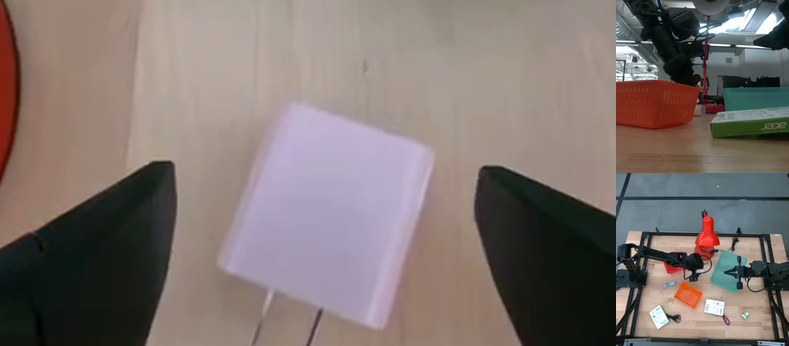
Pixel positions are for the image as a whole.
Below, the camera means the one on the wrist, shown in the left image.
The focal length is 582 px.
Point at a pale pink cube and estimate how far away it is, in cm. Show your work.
Location: (328, 210)
Endpoints: (299, 300), (358, 123)
Span in pixels = sqrt((358 - 299)^2 + (300 - 123)^2) = 187 px
Real span ≈ 4.3 cm
Depth = focal length * real span / span in pixels = 582 * 4.3 / 187 = 13.4 cm
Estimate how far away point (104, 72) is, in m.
0.17
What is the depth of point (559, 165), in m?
0.15
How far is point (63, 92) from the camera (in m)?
0.17
